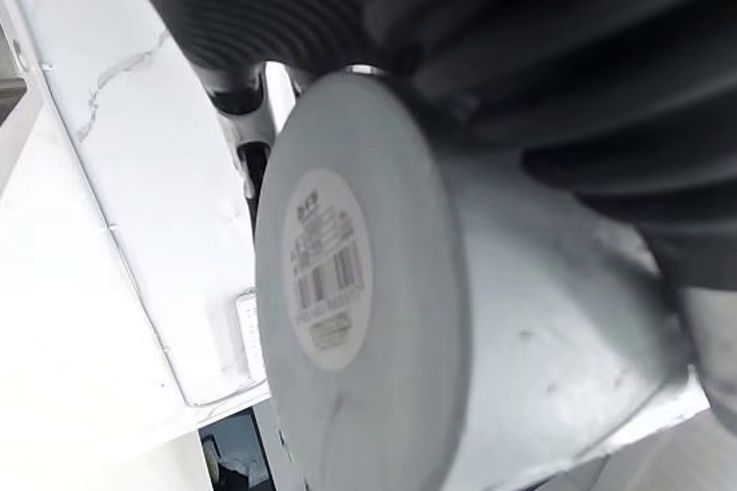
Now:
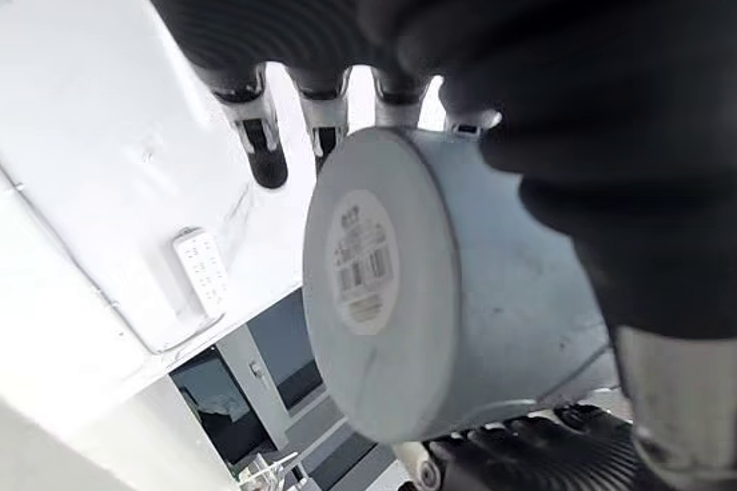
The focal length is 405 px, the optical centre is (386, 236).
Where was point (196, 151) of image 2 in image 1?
hidden
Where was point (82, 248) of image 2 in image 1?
[152, 292]
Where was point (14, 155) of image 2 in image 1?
[116, 198]
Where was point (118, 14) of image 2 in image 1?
hidden
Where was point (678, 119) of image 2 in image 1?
on the gripper
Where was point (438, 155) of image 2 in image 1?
moved
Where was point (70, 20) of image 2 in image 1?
[193, 89]
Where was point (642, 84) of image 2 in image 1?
on the gripper
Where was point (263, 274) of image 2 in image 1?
hidden
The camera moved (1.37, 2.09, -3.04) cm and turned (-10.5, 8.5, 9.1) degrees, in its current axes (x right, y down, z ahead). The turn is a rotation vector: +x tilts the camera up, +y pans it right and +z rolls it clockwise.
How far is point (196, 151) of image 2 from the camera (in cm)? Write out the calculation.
In image 1: hidden, so can't triangulate
Estimated depth: about 68.2 cm
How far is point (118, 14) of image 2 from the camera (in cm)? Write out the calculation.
In image 1: hidden, so can't triangulate
Estimated depth: about 52.6 cm
